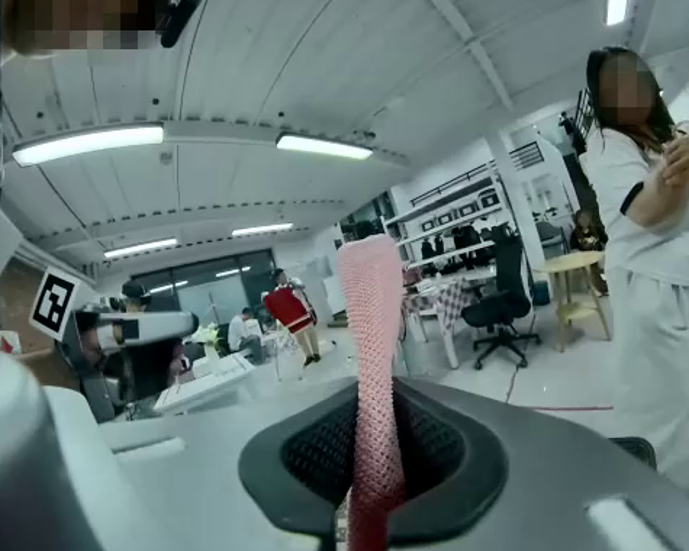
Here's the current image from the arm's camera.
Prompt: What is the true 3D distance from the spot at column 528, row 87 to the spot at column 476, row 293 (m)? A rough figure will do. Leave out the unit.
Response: 2.9

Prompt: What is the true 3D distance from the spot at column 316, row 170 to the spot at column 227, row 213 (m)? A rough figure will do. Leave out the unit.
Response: 1.7

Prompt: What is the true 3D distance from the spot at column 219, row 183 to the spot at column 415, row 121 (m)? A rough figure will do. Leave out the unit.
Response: 2.8

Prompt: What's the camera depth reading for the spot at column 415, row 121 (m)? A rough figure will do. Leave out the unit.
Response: 2.4

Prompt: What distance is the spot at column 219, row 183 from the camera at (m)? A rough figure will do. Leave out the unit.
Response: 2.7

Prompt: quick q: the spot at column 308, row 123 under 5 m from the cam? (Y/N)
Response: Y

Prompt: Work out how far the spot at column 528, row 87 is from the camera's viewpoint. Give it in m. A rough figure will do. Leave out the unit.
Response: 1.7

